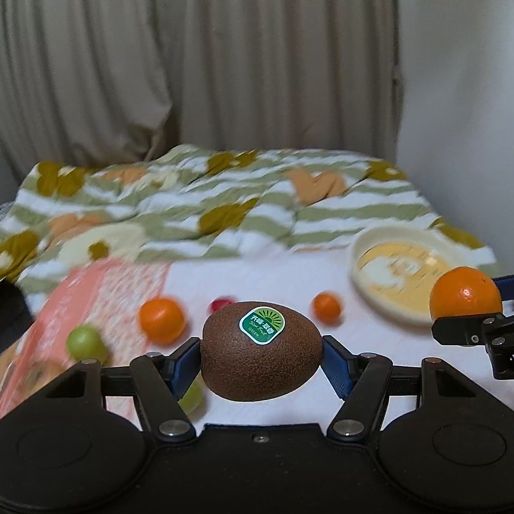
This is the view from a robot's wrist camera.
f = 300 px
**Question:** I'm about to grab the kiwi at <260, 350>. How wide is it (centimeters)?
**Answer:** ~5.7 centimeters

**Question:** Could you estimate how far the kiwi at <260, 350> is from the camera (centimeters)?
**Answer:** ~12.5 centimeters

